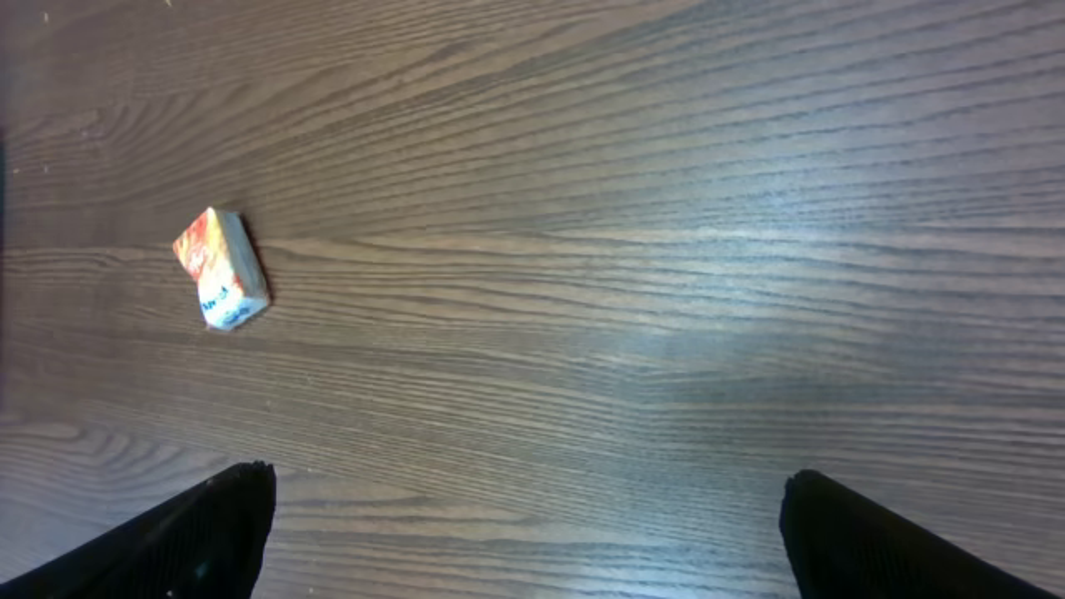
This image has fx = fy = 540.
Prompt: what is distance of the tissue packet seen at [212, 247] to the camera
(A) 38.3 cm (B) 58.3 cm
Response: A

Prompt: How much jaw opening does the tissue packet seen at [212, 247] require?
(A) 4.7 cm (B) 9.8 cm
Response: A

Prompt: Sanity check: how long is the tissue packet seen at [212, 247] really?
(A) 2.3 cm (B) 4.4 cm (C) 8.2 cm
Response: C

